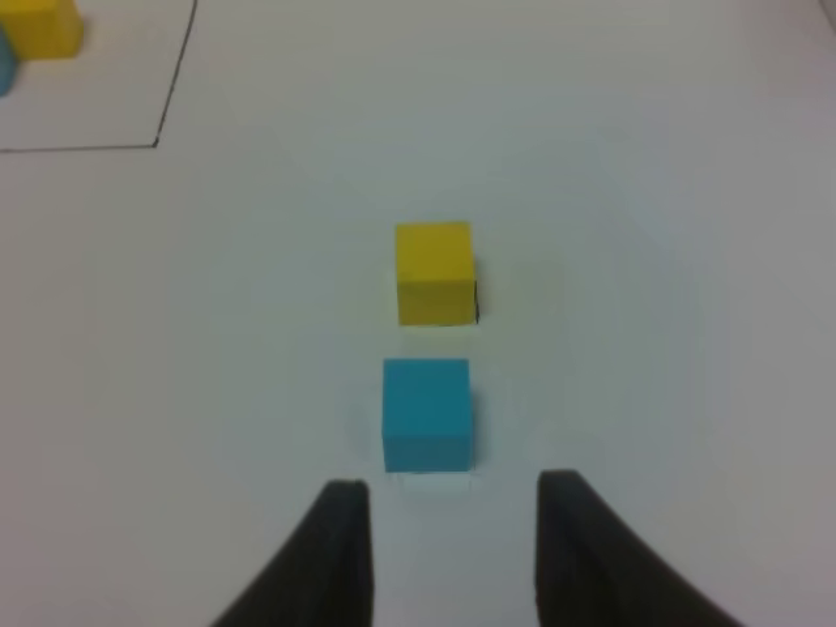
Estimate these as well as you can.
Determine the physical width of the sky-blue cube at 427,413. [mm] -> Around 41 millimeters
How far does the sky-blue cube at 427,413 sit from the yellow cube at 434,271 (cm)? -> Around 8.4 centimeters
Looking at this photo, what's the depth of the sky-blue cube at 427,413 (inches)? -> Around 14.3 inches
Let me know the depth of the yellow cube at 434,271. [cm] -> Around 41.3 centimeters
